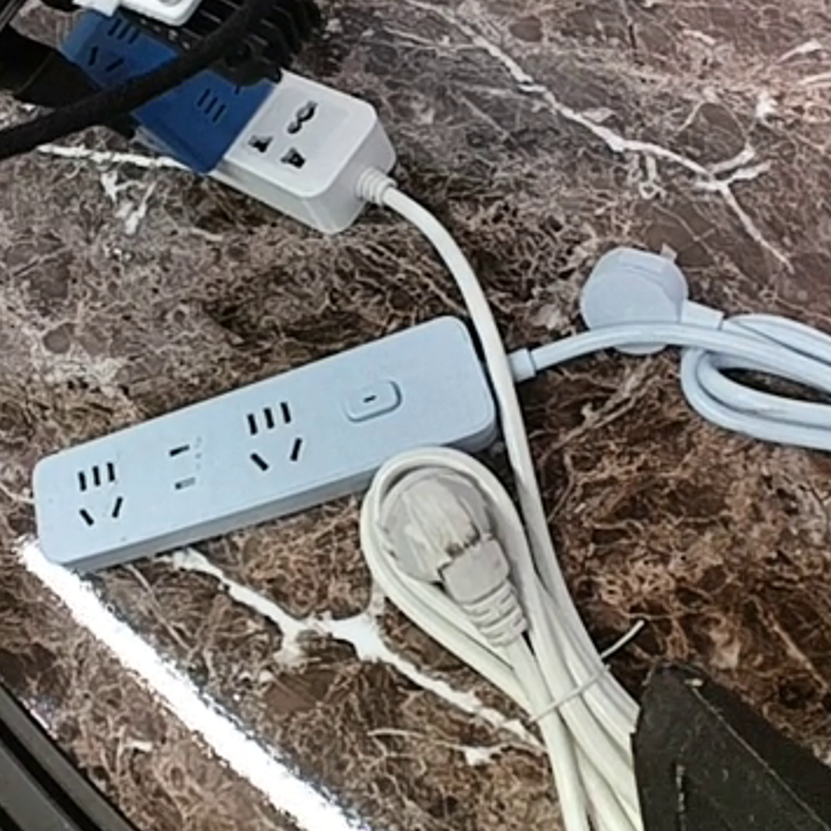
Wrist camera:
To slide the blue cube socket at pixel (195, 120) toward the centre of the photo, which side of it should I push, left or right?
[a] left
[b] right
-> [a] left
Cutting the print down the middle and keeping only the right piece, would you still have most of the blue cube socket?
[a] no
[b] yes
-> [a] no
